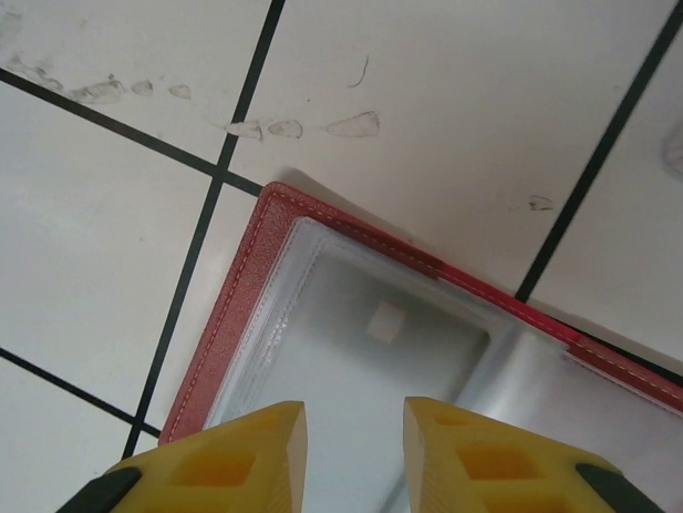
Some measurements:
The camera is separated from the small pale square seen at (384, 320) by 131mm.
In camera coordinates, the spot at pixel (149, 185) has a depth of 145mm.
Of the spot at pixel (538, 36) and the spot at pixel (147, 166), the one sitting further away is the spot at pixel (147, 166).
From the lens, the spot at pixel (656, 125) is about 113mm away.
